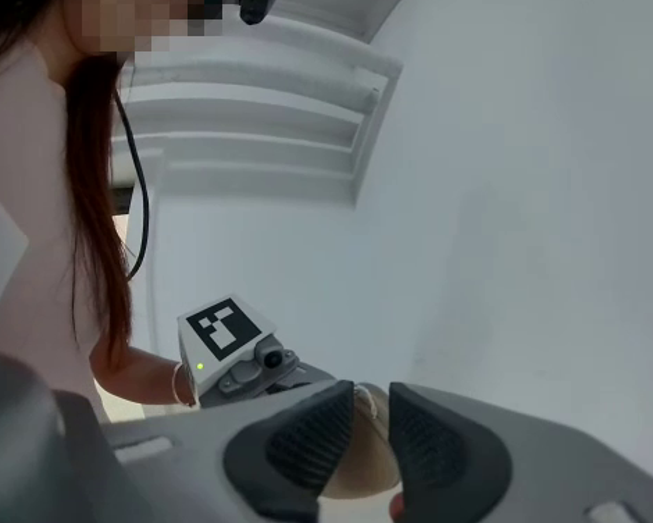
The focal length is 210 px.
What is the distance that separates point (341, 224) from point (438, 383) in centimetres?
83.0

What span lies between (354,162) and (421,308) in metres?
0.862

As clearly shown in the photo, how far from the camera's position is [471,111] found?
0.409m

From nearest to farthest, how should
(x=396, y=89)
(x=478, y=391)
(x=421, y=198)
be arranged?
(x=478, y=391) → (x=421, y=198) → (x=396, y=89)

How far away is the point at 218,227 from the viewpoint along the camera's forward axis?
3.049ft

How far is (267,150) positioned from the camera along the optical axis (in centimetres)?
104.9

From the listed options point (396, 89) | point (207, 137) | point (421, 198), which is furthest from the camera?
point (207, 137)

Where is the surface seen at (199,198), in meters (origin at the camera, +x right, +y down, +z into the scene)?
(-0.592, -0.291, 0.924)

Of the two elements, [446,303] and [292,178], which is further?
[292,178]

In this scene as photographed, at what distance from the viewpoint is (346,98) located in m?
0.854

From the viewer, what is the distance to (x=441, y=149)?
0.529 m

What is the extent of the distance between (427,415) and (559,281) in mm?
412

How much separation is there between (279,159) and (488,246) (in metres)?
1.031

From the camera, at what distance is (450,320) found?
48.6 cm

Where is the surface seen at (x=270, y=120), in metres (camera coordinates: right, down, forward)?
(-0.319, -0.738, 1.021)

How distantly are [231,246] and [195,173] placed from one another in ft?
1.355

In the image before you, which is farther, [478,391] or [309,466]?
[478,391]

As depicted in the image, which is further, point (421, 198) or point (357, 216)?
point (357, 216)

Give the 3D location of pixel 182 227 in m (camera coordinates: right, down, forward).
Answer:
(-0.646, -0.156, 0.887)

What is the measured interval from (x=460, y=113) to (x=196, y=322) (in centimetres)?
72.1

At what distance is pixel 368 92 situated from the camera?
0.850 m

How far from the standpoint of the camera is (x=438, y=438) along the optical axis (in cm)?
5.6

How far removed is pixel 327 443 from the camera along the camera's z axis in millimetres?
81
